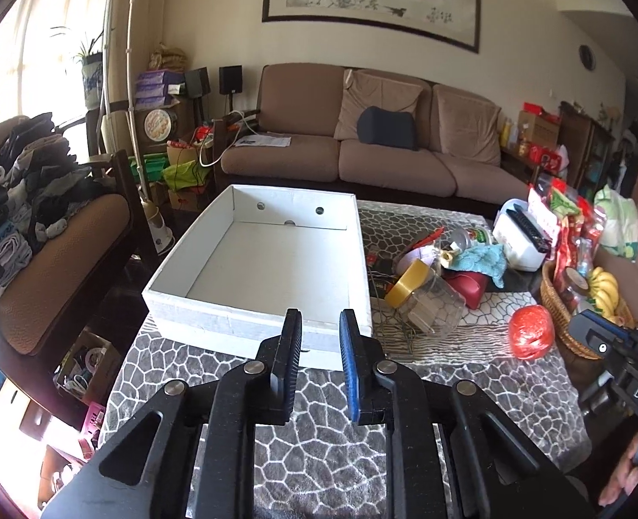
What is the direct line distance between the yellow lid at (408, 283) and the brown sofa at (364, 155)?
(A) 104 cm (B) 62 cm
A
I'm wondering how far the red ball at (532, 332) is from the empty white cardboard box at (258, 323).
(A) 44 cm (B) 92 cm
A
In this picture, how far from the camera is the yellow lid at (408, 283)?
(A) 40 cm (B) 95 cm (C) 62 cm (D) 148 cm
A
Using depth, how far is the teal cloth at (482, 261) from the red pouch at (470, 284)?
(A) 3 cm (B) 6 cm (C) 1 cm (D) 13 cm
B
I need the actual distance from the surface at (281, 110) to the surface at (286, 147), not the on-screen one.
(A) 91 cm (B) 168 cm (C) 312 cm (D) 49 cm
D
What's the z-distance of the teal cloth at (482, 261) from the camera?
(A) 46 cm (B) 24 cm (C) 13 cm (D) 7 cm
A
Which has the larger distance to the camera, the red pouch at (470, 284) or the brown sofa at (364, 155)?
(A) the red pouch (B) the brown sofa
B
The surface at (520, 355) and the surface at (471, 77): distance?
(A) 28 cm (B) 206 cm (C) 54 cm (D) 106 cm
B
